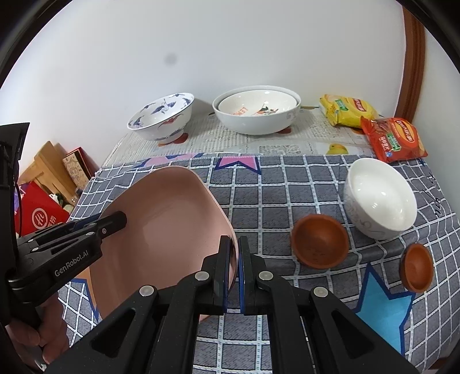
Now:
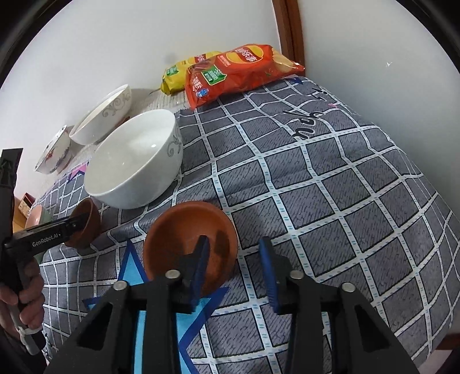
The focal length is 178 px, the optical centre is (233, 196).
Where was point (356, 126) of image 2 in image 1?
[450, 212]
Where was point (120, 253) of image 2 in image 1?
[361, 273]
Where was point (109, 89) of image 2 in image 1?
[256, 81]
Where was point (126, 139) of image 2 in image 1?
[360, 173]
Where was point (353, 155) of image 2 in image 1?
[447, 229]
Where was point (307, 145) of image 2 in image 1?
[439, 221]
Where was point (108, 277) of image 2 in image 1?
[350, 295]
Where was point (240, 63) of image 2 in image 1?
[405, 139]
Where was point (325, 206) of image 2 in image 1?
[441, 253]
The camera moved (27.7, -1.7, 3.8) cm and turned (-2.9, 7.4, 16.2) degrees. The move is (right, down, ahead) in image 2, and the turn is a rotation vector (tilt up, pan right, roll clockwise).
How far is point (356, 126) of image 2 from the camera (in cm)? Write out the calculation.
In image 1: (450, 212)
Lens distortion: too large to triangulate
Depth ≈ 15.6 cm
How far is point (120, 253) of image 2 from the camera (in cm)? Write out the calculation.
In image 1: (361, 273)
Lens distortion: too large to triangulate
Depth ≈ 15.1 cm
